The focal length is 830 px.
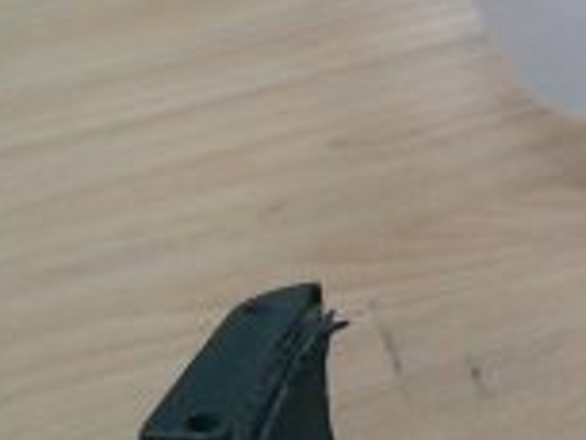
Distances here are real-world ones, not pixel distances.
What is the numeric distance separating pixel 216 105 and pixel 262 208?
0.066 metres

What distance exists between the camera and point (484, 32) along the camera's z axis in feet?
1.196

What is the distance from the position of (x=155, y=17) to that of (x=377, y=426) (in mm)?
243

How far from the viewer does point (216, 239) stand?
296mm

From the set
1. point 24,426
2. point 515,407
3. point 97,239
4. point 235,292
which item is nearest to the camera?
point 515,407

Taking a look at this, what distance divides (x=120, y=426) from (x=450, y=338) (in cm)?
9.9

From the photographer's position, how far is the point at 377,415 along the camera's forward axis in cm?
23.5

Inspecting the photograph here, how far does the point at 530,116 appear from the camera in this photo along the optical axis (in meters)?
0.320

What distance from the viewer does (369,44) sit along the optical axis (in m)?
0.370

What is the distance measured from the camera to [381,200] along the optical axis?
29.8cm

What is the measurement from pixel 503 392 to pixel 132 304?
0.123 meters

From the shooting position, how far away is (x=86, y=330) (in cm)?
27.5

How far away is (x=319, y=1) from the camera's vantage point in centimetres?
39.8

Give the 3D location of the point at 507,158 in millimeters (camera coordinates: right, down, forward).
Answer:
(80, -23, 305)

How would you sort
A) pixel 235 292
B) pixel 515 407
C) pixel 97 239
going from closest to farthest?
pixel 515 407, pixel 235 292, pixel 97 239

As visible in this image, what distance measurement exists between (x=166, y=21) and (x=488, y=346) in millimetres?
231

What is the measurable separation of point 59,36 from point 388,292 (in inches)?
8.47

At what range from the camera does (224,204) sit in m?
0.308

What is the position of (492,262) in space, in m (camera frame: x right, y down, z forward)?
(0.066, 0.014, 0.270)

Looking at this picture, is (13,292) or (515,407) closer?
(515,407)

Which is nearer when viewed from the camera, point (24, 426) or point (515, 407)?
point (515, 407)

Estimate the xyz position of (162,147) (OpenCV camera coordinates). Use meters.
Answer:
(-0.047, -0.027, 0.336)
